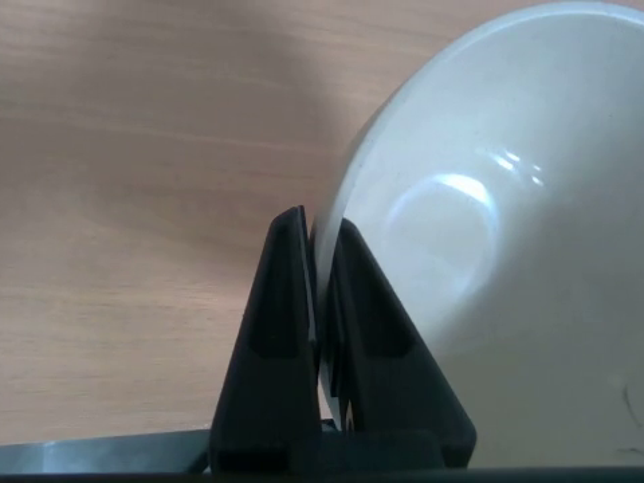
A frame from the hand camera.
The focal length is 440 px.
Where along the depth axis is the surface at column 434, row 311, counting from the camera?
approx. 18.1 centimeters
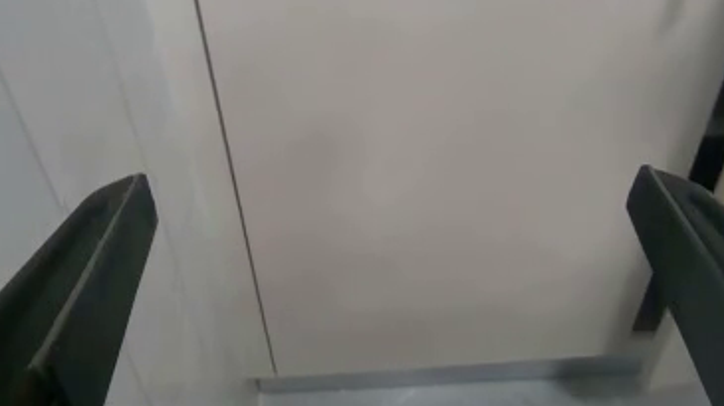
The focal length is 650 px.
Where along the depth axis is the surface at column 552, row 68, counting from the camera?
approx. 56.6 centimeters
